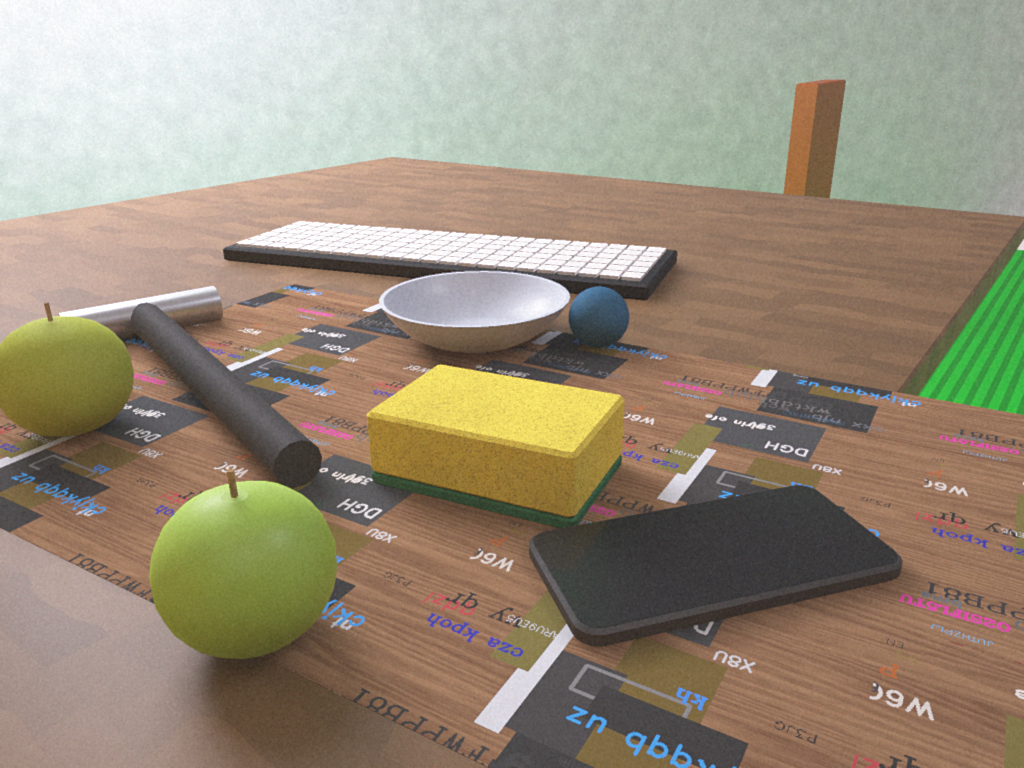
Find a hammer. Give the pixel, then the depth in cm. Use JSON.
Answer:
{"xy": [212, 377], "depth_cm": 47.0}

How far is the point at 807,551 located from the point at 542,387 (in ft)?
0.49

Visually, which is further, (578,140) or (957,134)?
(957,134)

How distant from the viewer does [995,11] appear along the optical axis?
3.79 metres

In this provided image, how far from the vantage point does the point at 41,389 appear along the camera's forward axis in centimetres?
42.0

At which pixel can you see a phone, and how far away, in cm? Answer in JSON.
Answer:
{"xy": [705, 563], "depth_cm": 32.5}

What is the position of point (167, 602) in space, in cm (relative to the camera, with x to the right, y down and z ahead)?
(-11.3, 7.2, 26.6)

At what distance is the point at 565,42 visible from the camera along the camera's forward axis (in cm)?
303.6

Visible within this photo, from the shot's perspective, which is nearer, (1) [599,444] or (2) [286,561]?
(2) [286,561]

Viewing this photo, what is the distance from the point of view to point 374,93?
2.83 m

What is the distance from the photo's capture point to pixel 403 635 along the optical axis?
30.0cm

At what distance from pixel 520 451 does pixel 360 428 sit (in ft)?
0.45

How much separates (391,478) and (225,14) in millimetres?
2633

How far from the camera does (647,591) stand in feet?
1.01

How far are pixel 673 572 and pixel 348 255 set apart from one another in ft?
1.79

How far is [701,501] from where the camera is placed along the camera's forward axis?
1.260 ft

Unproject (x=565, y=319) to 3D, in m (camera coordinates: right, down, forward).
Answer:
(0.042, -0.051, 0.637)

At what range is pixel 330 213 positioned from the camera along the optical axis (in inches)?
41.05

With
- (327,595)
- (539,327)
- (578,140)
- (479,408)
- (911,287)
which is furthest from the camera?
(578,140)
